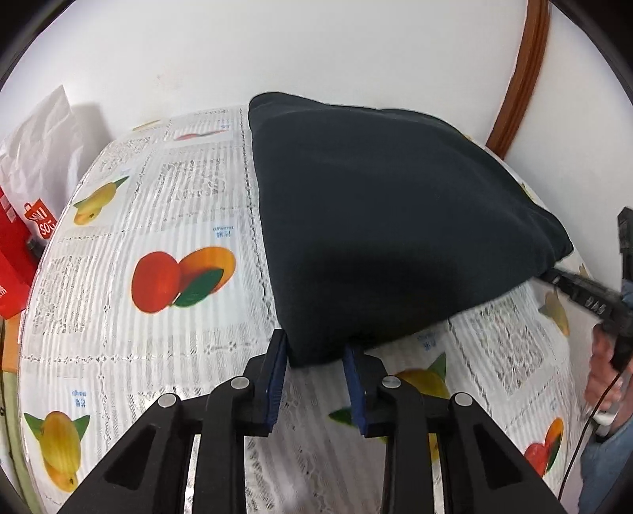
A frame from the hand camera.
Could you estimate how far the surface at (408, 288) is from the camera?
roughly 12.3 cm
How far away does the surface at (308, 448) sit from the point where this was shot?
roughly 10.3 cm
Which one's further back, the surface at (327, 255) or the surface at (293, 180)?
the surface at (293, 180)
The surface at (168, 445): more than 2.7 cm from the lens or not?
yes
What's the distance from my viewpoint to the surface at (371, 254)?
roughly 12.1 cm
